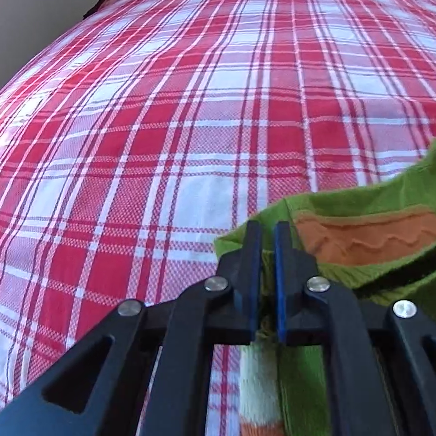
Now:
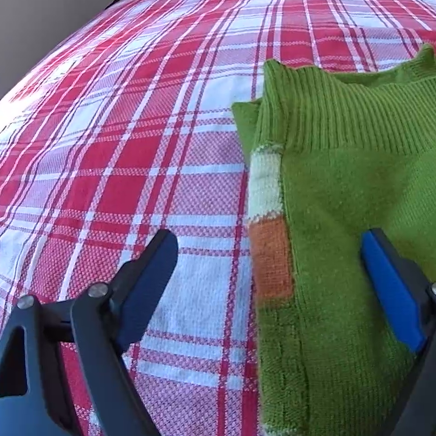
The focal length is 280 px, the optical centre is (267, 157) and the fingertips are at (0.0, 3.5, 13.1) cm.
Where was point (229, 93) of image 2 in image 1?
[207, 205]
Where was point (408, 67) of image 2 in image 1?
[415, 173]
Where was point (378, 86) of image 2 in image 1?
[378, 217]
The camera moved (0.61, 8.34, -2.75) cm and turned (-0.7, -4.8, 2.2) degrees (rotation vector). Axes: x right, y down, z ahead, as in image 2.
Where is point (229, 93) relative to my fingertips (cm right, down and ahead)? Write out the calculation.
Same point in image 1: (207, 205)
Lens distortion: small
Corrected for the turn = (207, 205) rotated by (0.7, 4.8, -2.2) degrees = (233, 203)
Shift in y = 203 − 93 = 110 px
Pixels from centre = 203 − 157 = 46 px
Depth = (focal length × move down − pixels from centre × move ahead) / shift = (280 × 8.34 − 46 × (-2.75)) / 110 = (2335.2 − (-126.5)) / 110 = 2461.7 / 110 = 22.4 cm
Right of the camera ≈ -3.1 cm
Down from the camera ≈ -5.3 cm
From the fingertips = (right, down, depth) − fingertips = (-3.1, -5.3, 22.4) − (0.0, 3.5, 13.1) = (-3.1, -8.8, 9.3) cm
Would the fingertips close on that exact spot? no
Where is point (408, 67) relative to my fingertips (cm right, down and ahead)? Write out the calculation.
Same point in image 1: (415, 173)
Lens distortion: too large to triangulate
Depth ≈ 20.6 cm
Right of the camera ≈ 12.0 cm
Down from the camera ≈ -7.7 cm
From the fingertips = (right, down, depth) − fingertips = (12.0, -7.7, 20.6) − (0.0, 3.5, 13.1) = (12.0, -11.2, 7.5) cm
Would the fingertips close on that exact spot? no
